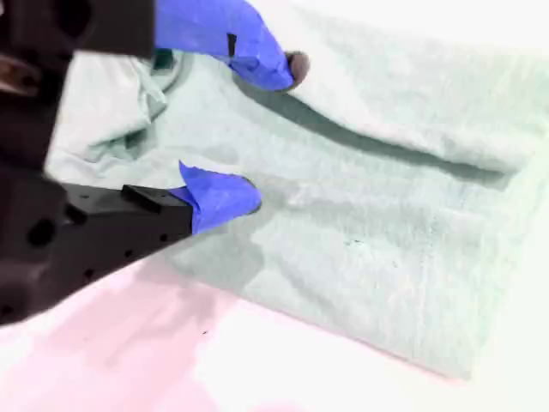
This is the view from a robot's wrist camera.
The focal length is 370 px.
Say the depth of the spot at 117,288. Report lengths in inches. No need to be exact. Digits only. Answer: 7
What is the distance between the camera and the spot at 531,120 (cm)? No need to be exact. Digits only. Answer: 15
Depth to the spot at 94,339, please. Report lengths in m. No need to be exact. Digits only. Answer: 0.17
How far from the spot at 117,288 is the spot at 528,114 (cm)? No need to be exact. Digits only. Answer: 19
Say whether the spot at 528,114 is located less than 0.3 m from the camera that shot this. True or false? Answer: True.
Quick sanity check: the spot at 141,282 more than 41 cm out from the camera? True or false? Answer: False.
